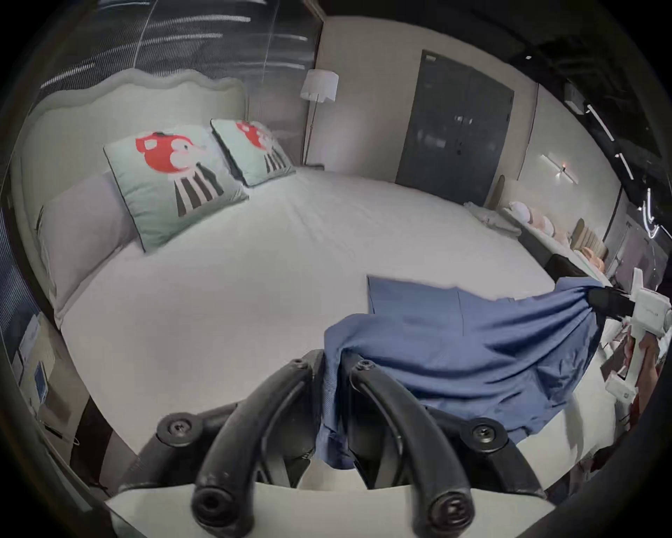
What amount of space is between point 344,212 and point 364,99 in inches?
96.07

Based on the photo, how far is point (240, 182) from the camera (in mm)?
781

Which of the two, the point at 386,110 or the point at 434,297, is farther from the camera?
the point at 386,110

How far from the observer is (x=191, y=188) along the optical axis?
43.6cm

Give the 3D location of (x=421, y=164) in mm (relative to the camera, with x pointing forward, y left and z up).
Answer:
(2359, -1180, 1444)

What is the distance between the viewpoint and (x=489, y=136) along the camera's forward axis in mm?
1824

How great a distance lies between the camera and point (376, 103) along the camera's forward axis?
1982 millimetres

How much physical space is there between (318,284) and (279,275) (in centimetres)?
7.7

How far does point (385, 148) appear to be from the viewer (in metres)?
2.330

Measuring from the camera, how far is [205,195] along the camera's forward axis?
47.7 centimetres

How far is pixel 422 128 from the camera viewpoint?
2.060 m

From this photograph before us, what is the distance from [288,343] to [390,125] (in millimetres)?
2849

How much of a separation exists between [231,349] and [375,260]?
341mm

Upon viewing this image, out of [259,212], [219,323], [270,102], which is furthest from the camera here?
[270,102]

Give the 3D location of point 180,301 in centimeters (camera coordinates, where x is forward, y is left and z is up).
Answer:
(27.6, 27.2, -5.7)

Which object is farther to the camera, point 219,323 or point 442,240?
point 442,240

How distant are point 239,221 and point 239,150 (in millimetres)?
478

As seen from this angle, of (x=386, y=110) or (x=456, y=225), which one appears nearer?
(x=456, y=225)

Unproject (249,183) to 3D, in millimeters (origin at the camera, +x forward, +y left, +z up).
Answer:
(761, 380, 374)

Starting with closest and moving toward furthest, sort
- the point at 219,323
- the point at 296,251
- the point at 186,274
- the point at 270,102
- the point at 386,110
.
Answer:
the point at 219,323 → the point at 186,274 → the point at 296,251 → the point at 270,102 → the point at 386,110

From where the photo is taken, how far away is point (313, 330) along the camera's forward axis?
0.284 meters

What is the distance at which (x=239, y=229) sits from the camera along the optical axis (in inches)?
18.87

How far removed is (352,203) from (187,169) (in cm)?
59.2
